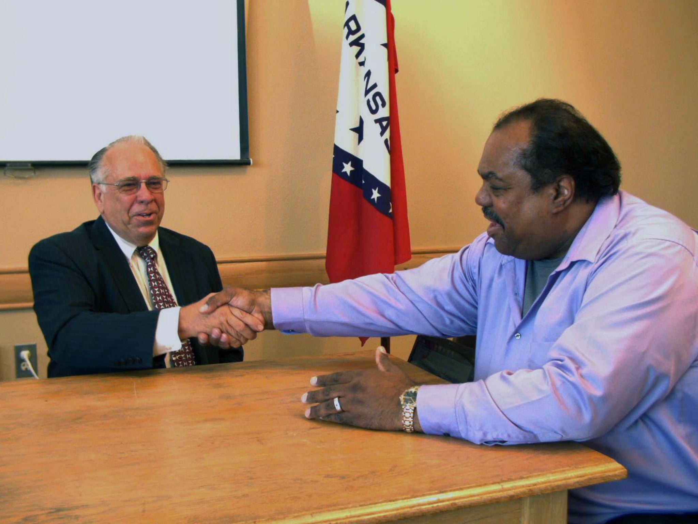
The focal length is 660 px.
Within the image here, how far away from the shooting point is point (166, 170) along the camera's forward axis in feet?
8.65

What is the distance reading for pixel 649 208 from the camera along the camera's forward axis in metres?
1.53

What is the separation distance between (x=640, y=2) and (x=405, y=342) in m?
2.54

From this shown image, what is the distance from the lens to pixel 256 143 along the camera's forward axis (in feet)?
10.7

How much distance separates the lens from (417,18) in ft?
11.6

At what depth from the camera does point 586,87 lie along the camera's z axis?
398cm

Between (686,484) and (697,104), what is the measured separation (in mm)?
3615

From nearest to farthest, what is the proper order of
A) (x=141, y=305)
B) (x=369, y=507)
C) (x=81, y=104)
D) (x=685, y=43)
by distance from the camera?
(x=369, y=507) < (x=141, y=305) < (x=81, y=104) < (x=685, y=43)

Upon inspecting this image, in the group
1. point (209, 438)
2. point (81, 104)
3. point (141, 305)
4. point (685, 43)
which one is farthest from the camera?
point (685, 43)

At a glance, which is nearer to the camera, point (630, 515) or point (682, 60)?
point (630, 515)

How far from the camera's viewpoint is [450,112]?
3.68 m

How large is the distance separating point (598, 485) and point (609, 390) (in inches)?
10.0

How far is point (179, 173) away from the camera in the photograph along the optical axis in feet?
10.2

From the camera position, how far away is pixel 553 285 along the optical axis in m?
1.55

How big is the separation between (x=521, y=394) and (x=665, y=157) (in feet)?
11.6

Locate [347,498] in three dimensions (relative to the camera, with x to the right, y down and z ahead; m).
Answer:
(0.00, 0.37, 1.03)

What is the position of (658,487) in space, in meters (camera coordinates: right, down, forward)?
(0.65, 0.48, 1.39)

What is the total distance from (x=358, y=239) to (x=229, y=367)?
1.45m

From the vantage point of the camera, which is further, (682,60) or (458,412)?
(682,60)

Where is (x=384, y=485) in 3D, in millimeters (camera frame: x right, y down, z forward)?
(58, 365, 1075)

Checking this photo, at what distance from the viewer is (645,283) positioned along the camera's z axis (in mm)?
1322

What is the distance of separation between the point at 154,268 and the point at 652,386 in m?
1.57

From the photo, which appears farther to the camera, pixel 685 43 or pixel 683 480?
pixel 685 43
